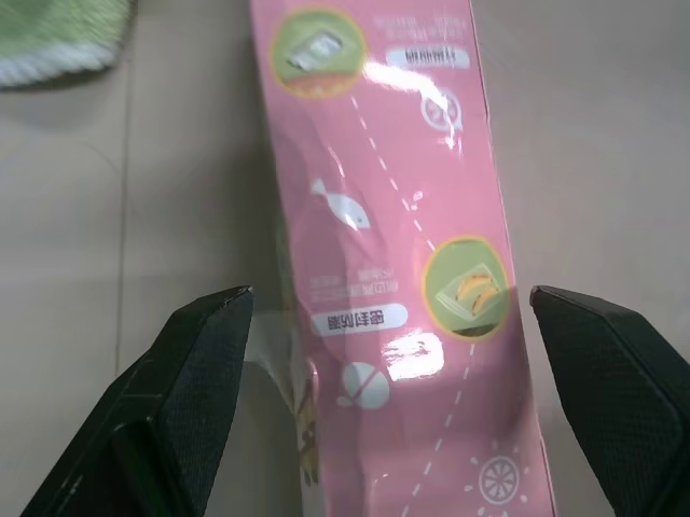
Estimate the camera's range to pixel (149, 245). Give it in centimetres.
14.8 centimetres.
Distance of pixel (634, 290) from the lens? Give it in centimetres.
13.5 centimetres.
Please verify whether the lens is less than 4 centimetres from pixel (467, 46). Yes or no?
No.
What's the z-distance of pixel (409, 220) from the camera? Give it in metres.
0.091 metres.
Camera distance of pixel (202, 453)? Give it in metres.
0.071 metres.
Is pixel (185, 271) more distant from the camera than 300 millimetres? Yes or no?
No.
